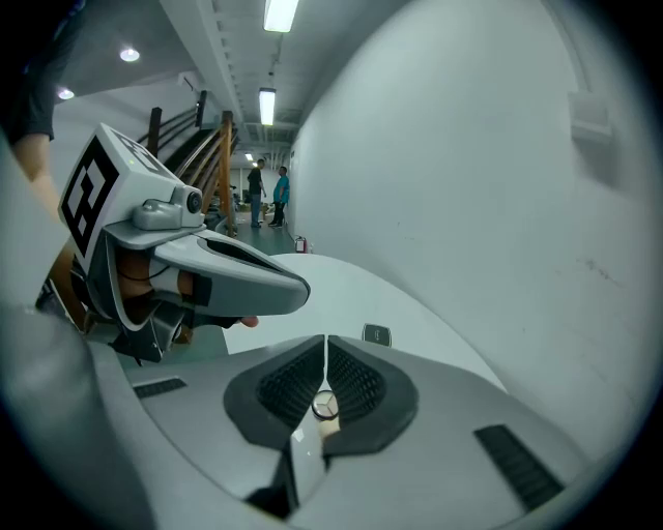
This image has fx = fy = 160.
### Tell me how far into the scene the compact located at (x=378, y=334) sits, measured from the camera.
Close to 336 millimeters.

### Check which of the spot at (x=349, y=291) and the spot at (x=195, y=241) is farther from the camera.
Looks like the spot at (x=349, y=291).

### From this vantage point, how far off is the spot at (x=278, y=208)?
3816 millimeters.

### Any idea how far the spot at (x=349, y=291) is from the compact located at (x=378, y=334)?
Just about 203 millimeters.

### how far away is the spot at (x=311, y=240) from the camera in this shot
Roughly 1813 millimeters.

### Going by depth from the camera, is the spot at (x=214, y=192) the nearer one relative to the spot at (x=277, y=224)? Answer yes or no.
yes

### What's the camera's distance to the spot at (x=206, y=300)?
It's roughly 71 millimeters from the lens.

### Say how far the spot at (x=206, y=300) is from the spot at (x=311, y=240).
About 1767 millimeters apart.

